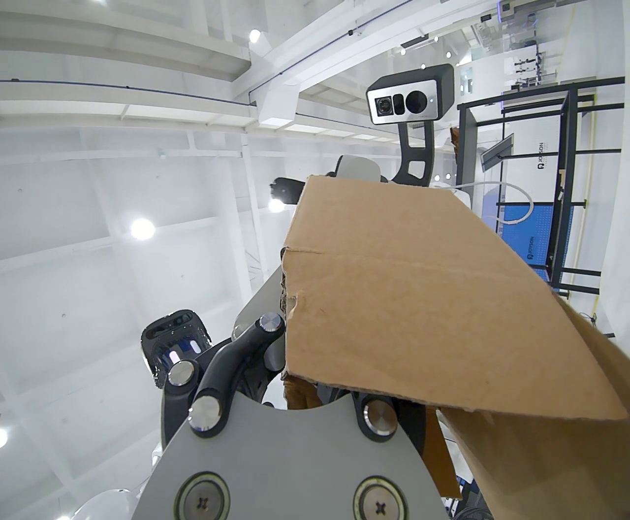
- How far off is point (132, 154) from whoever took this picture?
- It's roughly 312.6 cm from the lens.
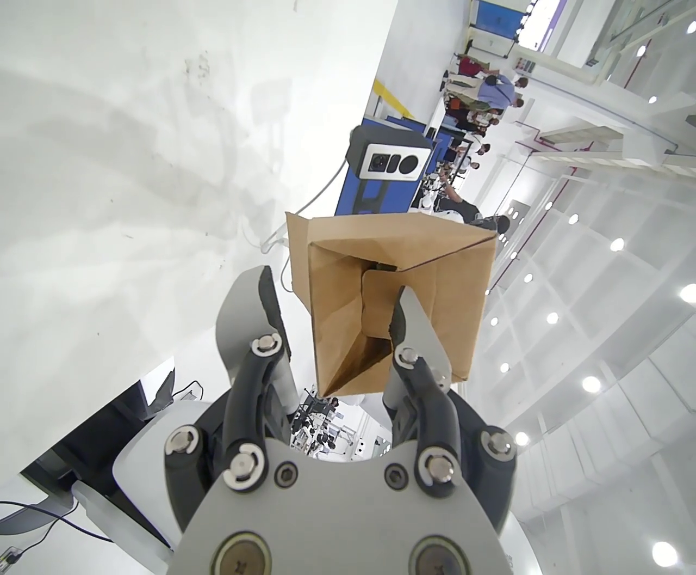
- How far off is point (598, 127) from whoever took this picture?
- It's roughly 482.7 cm from the lens.
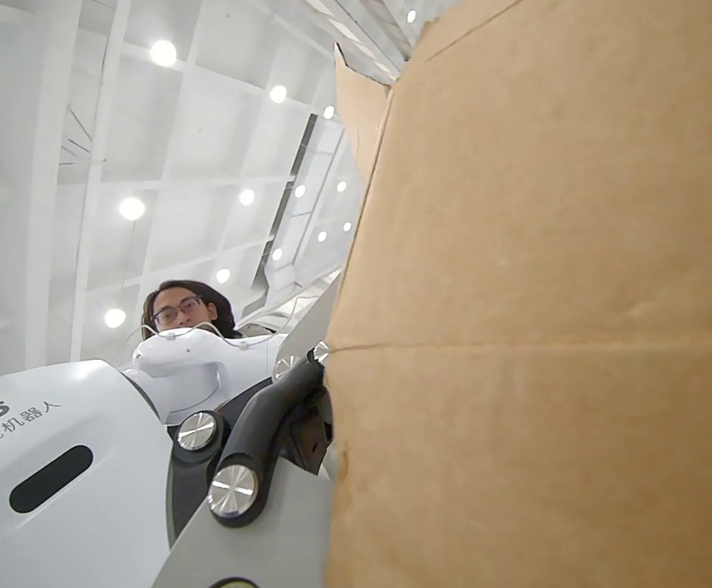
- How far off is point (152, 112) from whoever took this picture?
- It's roughly 319.1 cm from the lens.
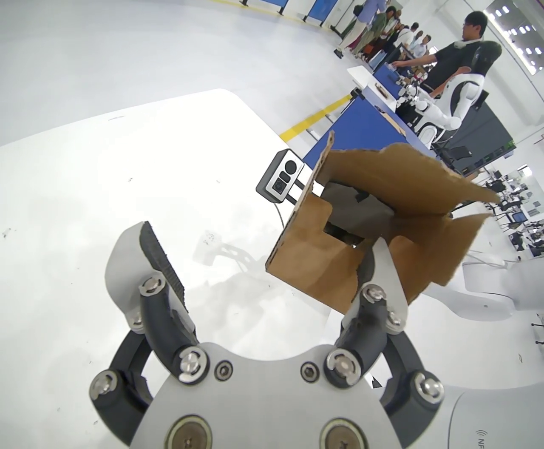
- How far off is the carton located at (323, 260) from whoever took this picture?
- It's roughly 14.4 cm from the lens.
